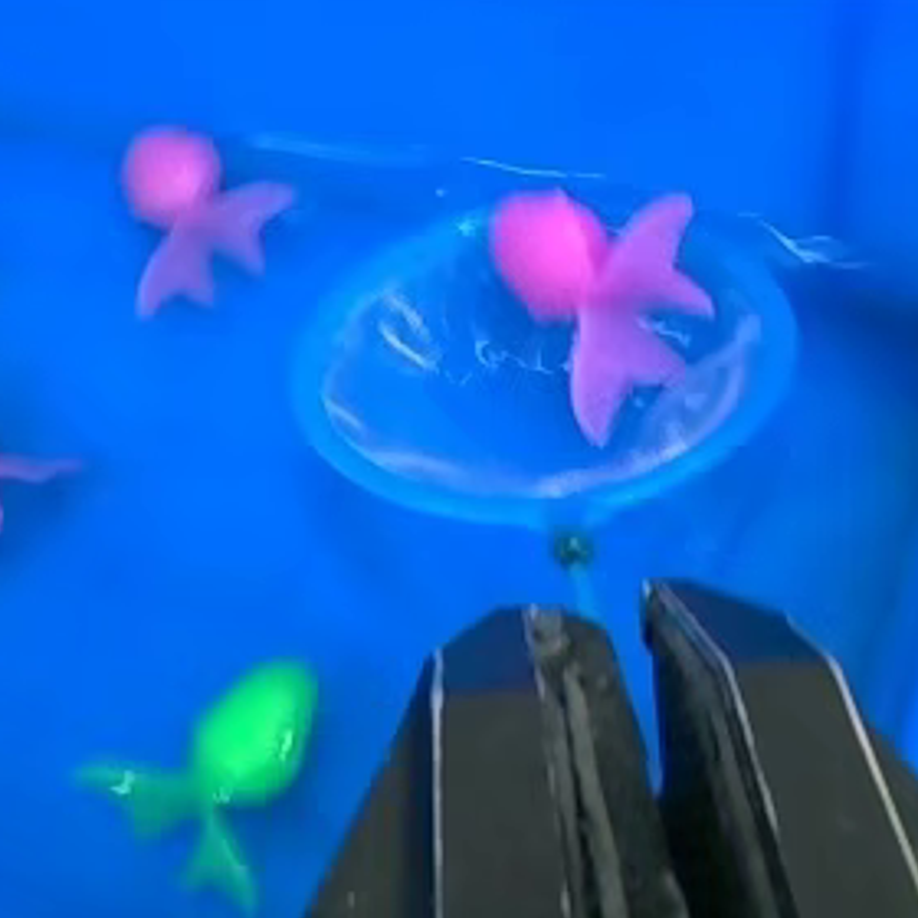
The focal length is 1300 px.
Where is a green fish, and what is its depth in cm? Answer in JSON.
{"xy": [254, 732], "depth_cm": 18.2}
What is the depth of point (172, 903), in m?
0.185
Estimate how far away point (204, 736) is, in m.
0.187
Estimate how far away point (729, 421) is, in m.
0.186
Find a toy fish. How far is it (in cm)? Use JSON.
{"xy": [552, 250], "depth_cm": 19.7}
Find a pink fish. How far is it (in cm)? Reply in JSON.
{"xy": [172, 162], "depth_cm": 23.2}
